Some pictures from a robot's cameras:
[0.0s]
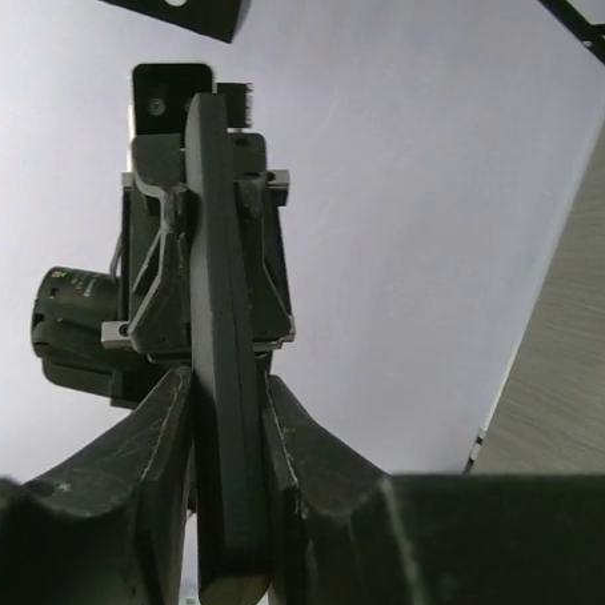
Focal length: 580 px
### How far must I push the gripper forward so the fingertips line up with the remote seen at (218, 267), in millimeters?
Around 18 mm.

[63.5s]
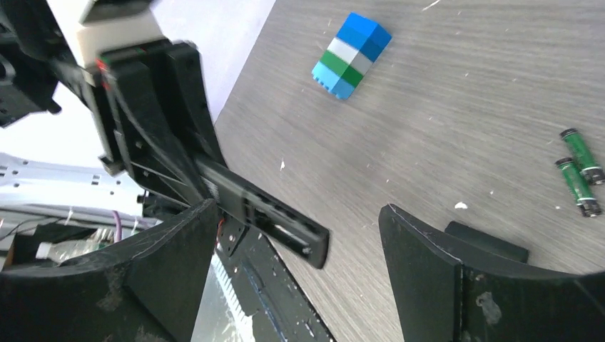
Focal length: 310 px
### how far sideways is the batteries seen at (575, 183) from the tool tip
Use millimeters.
192 mm to the right.

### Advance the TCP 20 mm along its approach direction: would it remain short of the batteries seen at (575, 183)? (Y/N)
Y.

